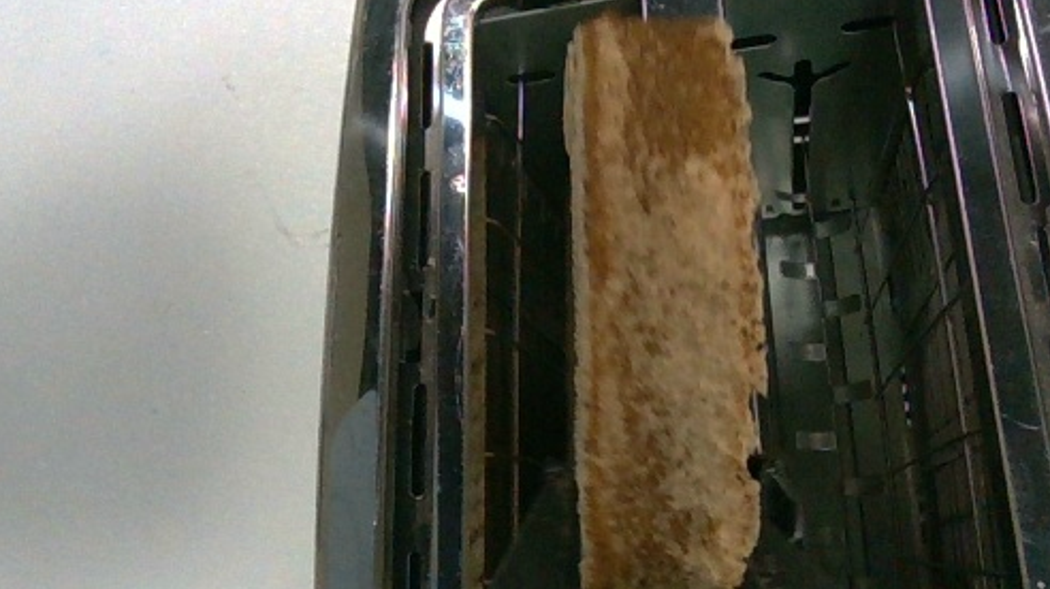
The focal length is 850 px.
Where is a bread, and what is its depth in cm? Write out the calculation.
Location: (658, 261)
Opposite edges: (572, 406), (753, 402)
Apparent span = √((753 - 572)² + (406 - 402)²) = 181 px
Physical span ≈ 1.7 cm
Distance from the camera = focal length · physical span / apparent span = 850 · 1.7 / 181 = 8.0 cm
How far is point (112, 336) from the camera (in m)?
0.422
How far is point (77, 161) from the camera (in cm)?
46.0
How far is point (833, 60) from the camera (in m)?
0.205
